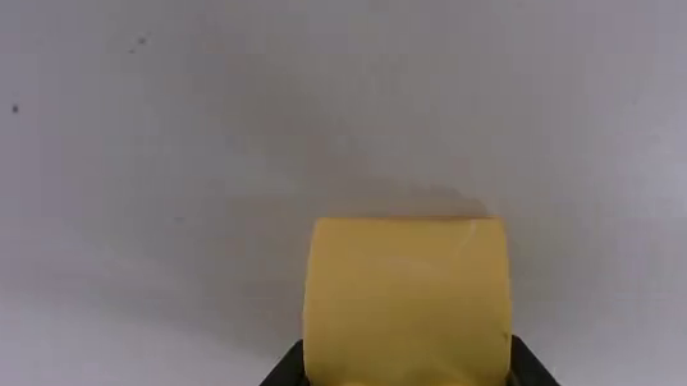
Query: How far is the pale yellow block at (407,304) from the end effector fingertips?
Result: Approx. 24mm.
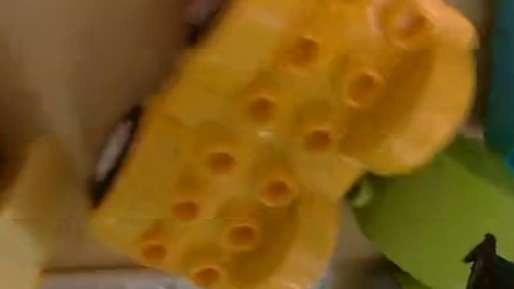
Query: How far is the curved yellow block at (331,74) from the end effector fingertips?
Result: Approx. 49mm.
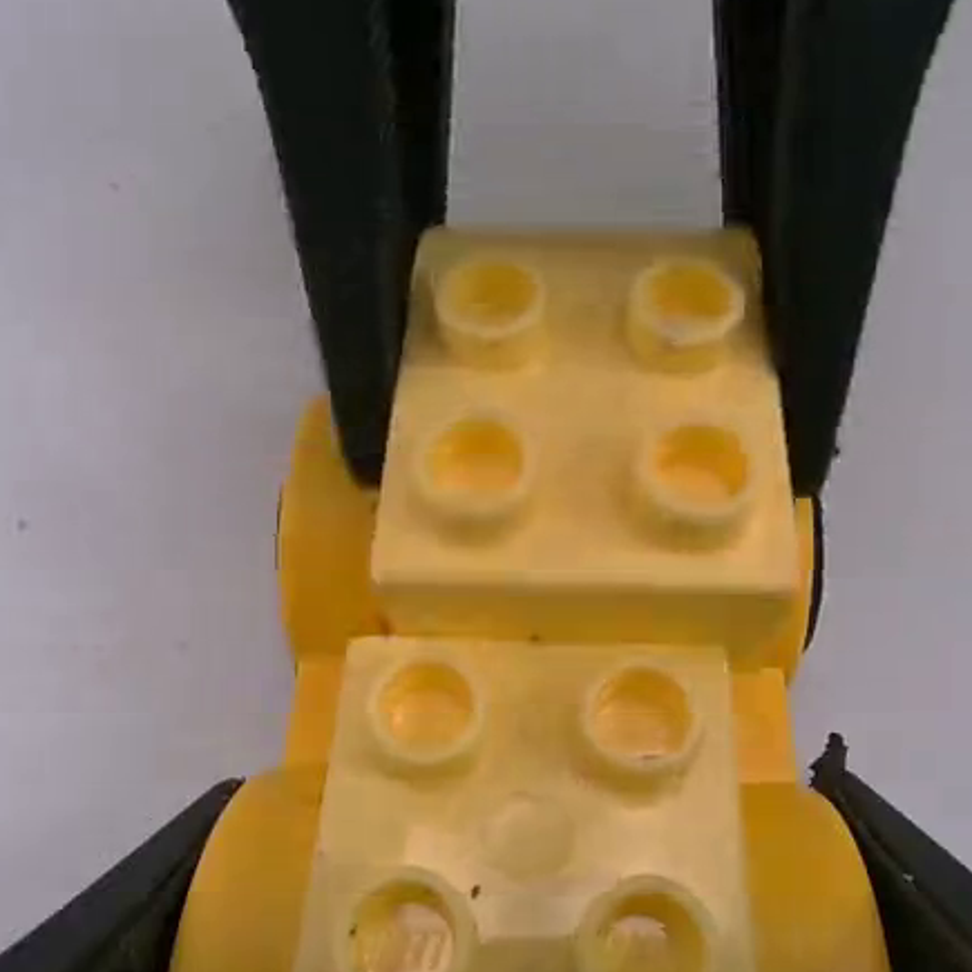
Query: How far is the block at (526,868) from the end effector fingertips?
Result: Approx. 33mm.
